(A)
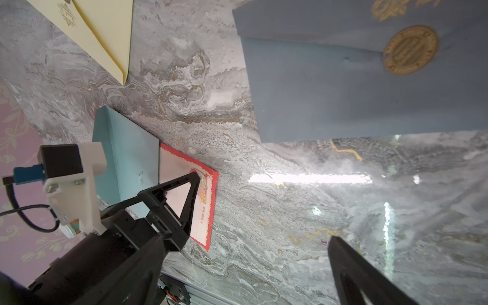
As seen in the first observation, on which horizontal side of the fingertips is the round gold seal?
right
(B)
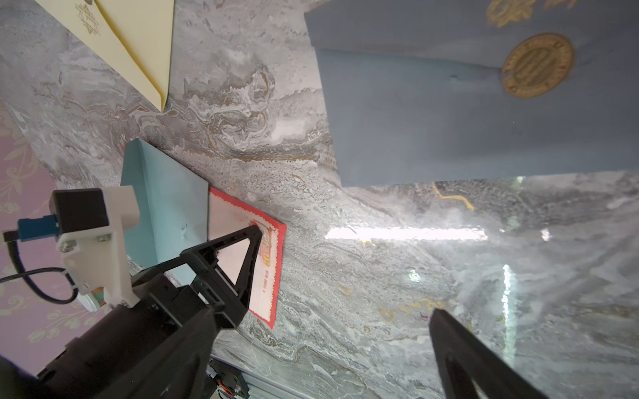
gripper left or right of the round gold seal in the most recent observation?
left
